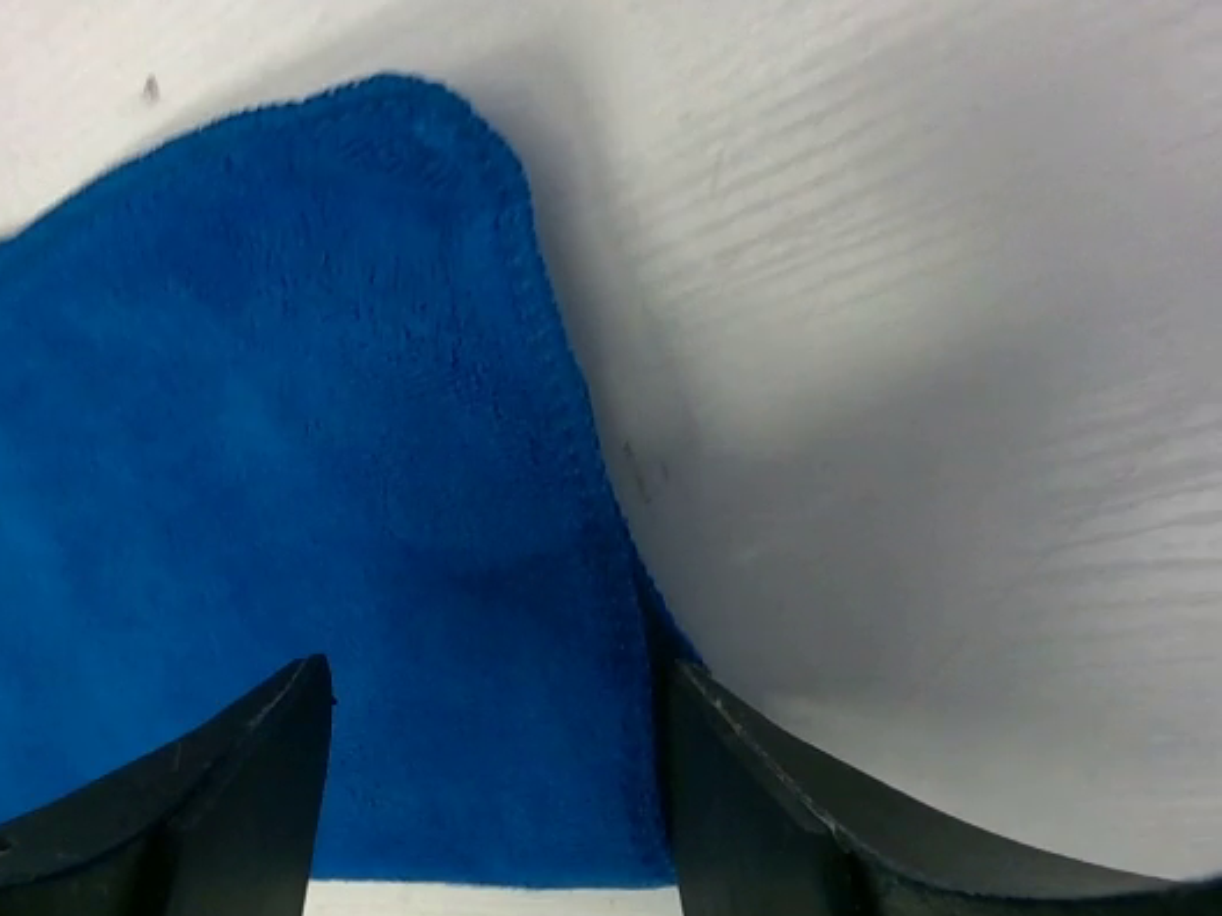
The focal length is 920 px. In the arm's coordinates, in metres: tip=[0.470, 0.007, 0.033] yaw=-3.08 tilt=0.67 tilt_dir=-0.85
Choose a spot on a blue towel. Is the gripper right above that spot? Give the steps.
Blue towel: pixel (230, 423)
Where the gripper would land: (531, 642)
Error right in the image ≈ -0.062 m
Error up in the image ≈ 0.035 m
Image right, in the arm's axes = (cos(yaw), sin(yaw)) = (cos(-3.08), sin(-3.08)) = (-0.998, -0.062)
Image up, in the arm's axes = (-sin(yaw), cos(yaw)) = (0.062, -0.998)
Move = error right × image right + error up × image up = -0.062 × (-0.998, -0.062) + 0.035 × (0.062, -0.998) = (0.064, -0.031) m
New position = tip + move = (0.470, 0.007) + (0.064, -0.031) = (0.534, -0.024) m
Length of the move = √(0.064² + (-0.031)²) = 0.071 m
Lined up (within 0.02 m)? 0.071 ≥ 0.02, so no
